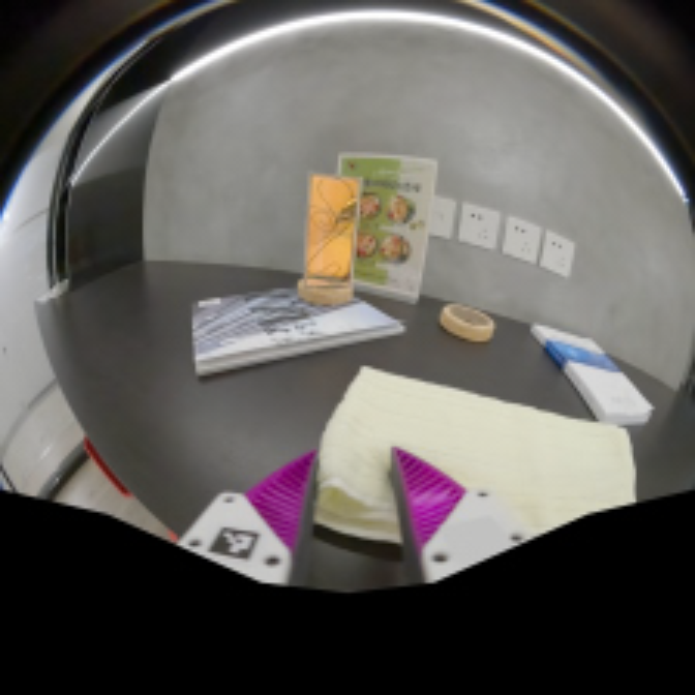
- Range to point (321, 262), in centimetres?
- around 44.3 centimetres
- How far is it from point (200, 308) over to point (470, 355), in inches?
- around 17.7 inches
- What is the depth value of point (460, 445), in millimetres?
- around 206 millimetres
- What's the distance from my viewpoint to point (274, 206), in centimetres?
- around 62.3 centimetres
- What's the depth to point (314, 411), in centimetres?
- around 25.2 centimetres
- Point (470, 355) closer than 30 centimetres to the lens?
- no
